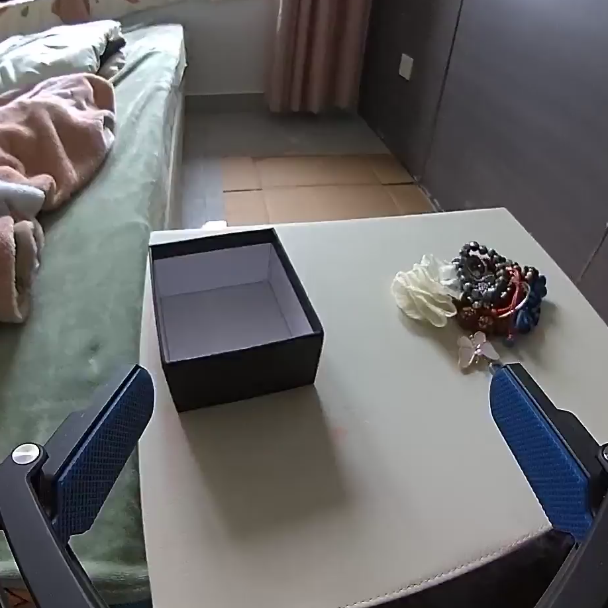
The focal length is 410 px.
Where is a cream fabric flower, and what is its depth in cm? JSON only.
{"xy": [424, 291], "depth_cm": 34.8}
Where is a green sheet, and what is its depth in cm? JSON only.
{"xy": [89, 261], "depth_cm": 35.6}
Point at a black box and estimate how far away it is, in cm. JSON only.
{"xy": [240, 330], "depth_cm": 31.4}
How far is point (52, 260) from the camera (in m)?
0.35
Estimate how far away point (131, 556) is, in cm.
17.0
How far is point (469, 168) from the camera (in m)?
1.12
